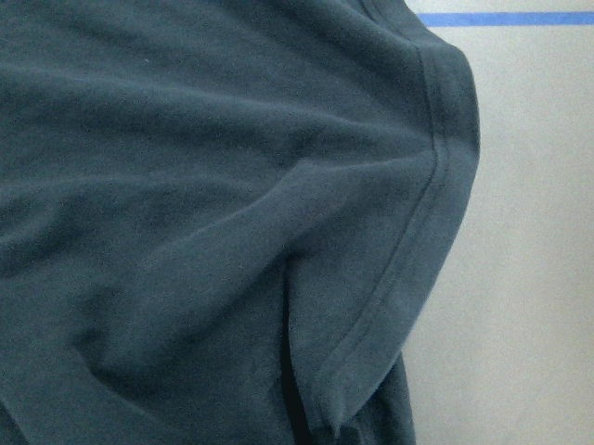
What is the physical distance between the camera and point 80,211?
0.20m

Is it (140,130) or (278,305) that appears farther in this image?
(140,130)

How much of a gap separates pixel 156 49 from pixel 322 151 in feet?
0.36

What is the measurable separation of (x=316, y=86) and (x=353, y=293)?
0.11 meters

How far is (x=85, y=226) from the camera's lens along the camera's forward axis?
0.665ft

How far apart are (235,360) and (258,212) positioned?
0.07 m

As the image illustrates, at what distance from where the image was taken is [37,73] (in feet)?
0.74

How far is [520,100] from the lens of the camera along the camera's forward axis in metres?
0.25

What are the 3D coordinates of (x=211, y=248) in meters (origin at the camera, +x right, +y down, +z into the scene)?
(-0.040, 0.013, 0.195)

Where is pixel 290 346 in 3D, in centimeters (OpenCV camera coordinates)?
(-0.4, 5.5, 18.9)

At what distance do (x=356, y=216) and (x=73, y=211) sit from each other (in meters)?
0.13

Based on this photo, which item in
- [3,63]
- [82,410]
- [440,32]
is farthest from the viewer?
[440,32]

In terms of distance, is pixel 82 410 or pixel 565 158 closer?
pixel 82 410

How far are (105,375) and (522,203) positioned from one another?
0.729ft

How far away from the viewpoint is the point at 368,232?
20.6 cm

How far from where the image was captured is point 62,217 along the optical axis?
20.0 centimetres

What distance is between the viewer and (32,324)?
18.6 centimetres

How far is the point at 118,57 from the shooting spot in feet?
0.77

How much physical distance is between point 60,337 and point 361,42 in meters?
0.20

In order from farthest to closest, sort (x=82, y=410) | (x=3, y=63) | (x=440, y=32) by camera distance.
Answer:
(x=440, y=32) > (x=3, y=63) > (x=82, y=410)

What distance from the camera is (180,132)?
8.61 inches

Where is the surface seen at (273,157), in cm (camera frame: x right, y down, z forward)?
(-1.3, -3.3, 21.9)

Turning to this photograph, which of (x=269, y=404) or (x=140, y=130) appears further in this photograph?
(x=140, y=130)
